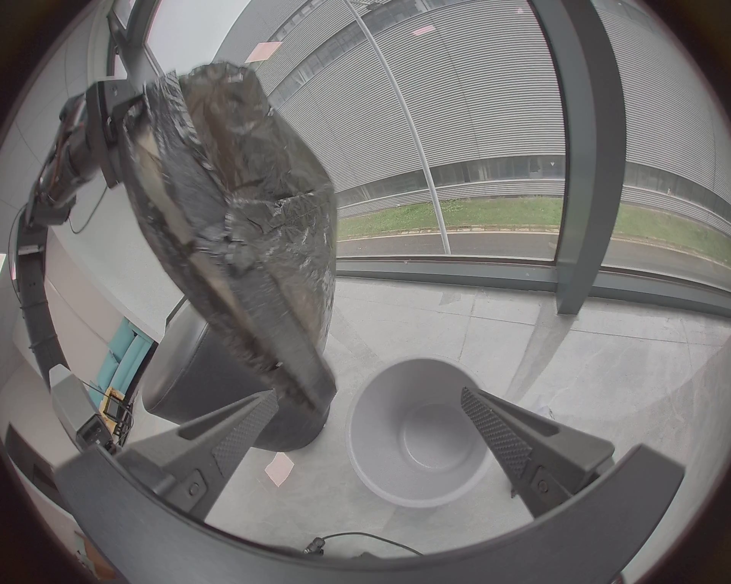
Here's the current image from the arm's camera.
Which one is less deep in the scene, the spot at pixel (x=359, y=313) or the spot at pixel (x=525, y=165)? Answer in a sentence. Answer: For the spot at pixel (x=359, y=313) versus the spot at pixel (x=525, y=165), closer to the camera is the spot at pixel (x=525, y=165).
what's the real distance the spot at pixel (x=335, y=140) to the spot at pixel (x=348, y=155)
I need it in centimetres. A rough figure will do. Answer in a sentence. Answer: Taking depth into account, the spot at pixel (x=335, y=140) and the spot at pixel (x=348, y=155) are 6 cm apart.
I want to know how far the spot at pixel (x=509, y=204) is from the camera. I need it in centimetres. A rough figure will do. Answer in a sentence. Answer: The distance from the camera to the spot at pixel (x=509, y=204) is 45 cm.
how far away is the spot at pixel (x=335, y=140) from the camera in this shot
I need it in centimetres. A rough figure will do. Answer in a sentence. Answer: Looking through the camera, the spot at pixel (x=335, y=140) is about 54 cm away.
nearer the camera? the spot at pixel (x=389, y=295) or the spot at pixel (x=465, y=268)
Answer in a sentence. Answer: Weighing the spot at pixel (x=389, y=295) against the spot at pixel (x=465, y=268) for camera distance, the nearer is the spot at pixel (x=465, y=268).
